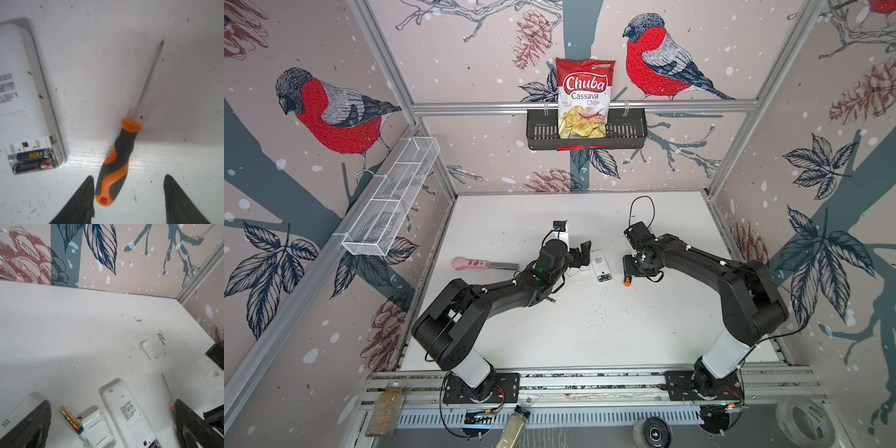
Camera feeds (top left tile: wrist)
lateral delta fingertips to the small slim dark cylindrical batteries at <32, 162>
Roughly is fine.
Estimate: 9 centimeters to the left.
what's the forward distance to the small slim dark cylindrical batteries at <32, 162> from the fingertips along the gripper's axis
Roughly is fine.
3 centimeters or so.
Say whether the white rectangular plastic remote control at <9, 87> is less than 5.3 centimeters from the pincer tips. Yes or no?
no
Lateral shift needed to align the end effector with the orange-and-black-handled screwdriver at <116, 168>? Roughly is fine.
Estimate: 1 centimeter to the left.
